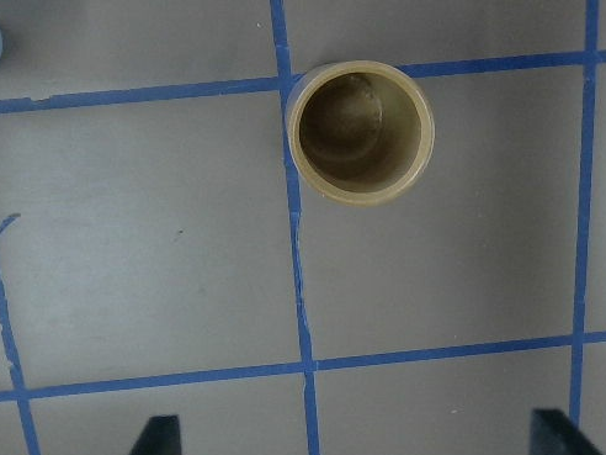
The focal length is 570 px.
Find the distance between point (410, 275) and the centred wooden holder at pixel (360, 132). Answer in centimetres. approximately 13 centimetres
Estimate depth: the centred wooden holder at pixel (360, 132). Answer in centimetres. approximately 43 centimetres
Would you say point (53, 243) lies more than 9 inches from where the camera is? yes
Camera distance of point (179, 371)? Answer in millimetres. approximately 494 millimetres
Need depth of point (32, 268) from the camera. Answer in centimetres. approximately 46 centimetres
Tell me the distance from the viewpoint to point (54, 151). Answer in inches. approximately 17 inches
